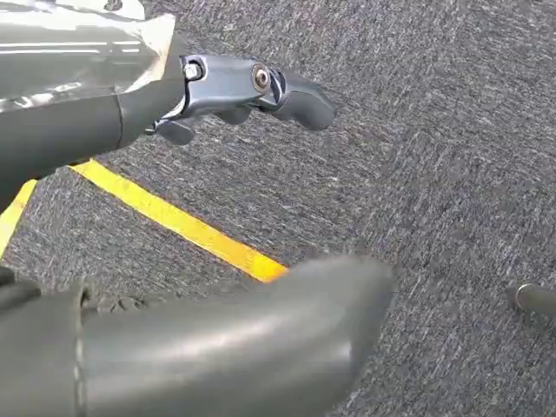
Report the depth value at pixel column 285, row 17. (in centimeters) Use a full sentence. Looking through the camera, pixel column 285, row 17 is about 20.1 centimetres away.
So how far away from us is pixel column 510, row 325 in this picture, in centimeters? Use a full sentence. From where the picture was taken, pixel column 510, row 325 is about 20.0 centimetres away.
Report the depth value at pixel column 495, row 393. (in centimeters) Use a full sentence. The depth of pixel column 495, row 393 is 20.2 centimetres.
